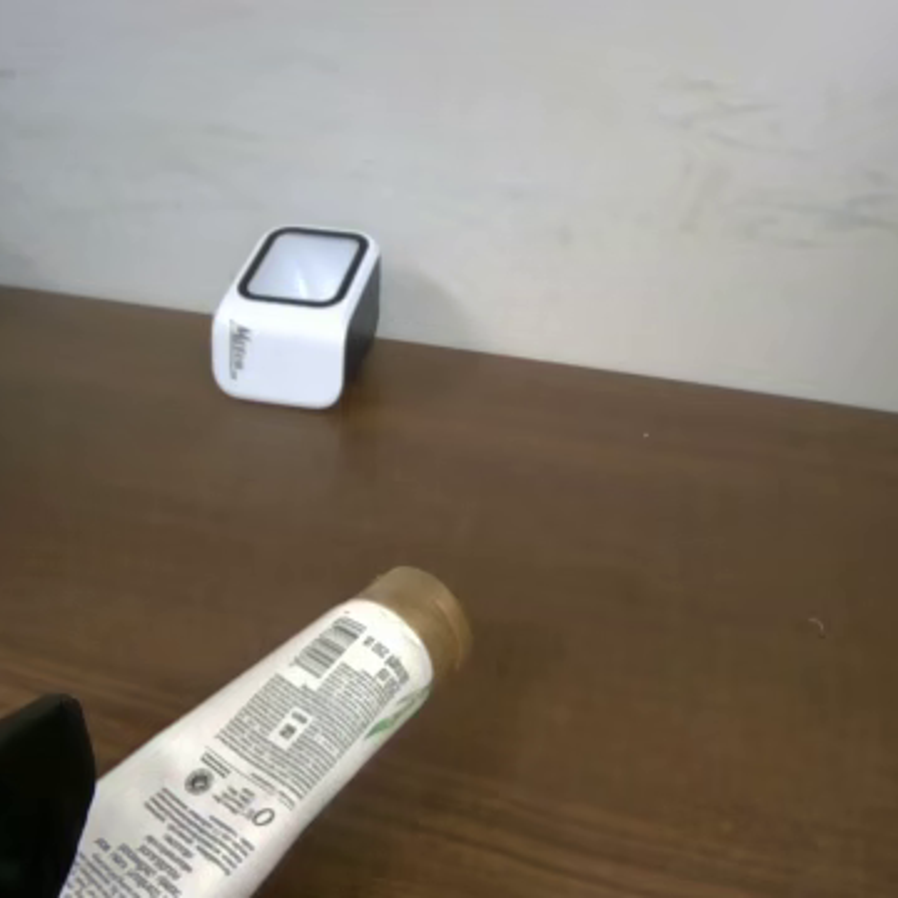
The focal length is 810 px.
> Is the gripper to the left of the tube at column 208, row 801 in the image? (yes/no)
No
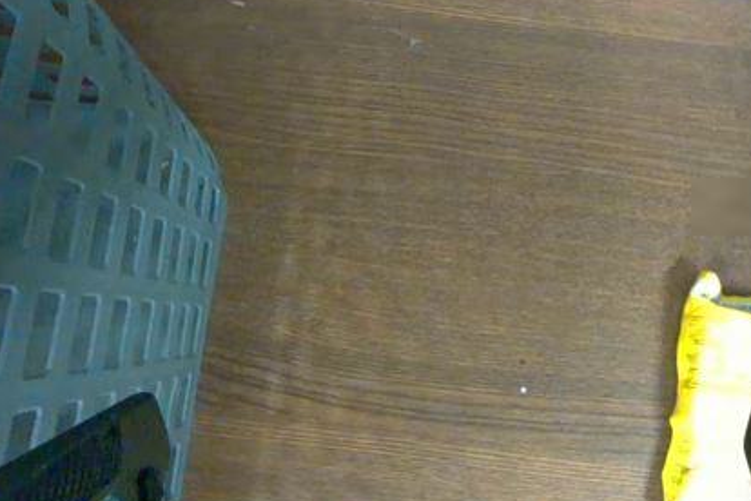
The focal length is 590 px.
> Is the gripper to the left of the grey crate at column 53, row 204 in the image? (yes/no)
No
